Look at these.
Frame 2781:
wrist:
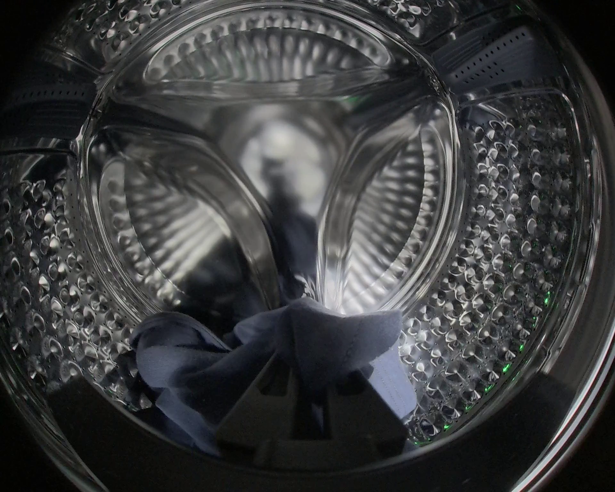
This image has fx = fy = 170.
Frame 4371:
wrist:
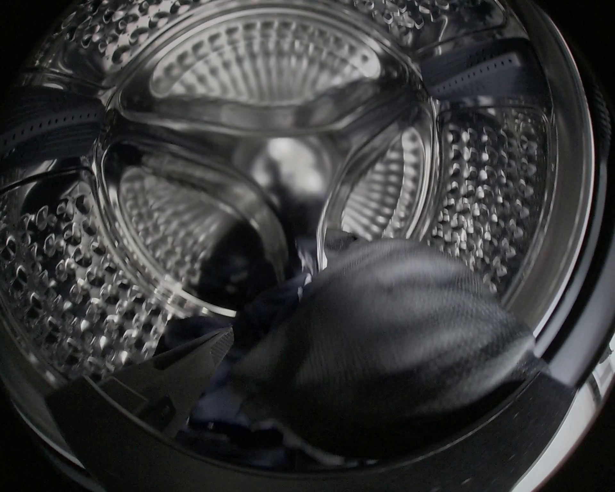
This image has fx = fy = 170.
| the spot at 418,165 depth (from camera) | 22.3 cm |
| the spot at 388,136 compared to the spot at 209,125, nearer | The spot at 209,125 |
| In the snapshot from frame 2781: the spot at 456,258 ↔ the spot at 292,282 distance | 22.8 cm |
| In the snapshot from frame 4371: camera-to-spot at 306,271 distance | 21.0 cm |
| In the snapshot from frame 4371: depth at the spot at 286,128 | 14.2 cm |
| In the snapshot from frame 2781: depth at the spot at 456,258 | 18.5 cm |
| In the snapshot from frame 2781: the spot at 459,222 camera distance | 18.2 cm |
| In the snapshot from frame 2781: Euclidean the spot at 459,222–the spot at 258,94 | 28.0 cm |
